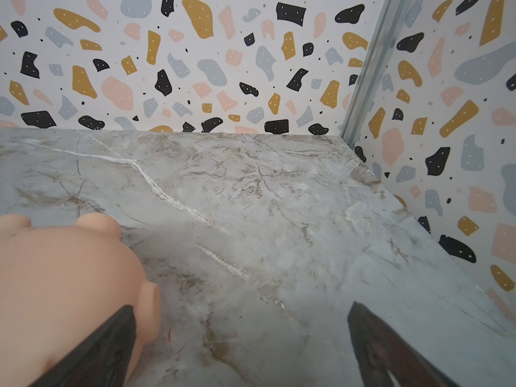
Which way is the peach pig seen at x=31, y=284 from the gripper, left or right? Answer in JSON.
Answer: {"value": "left"}
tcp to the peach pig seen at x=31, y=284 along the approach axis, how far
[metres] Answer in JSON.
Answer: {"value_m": 0.006}
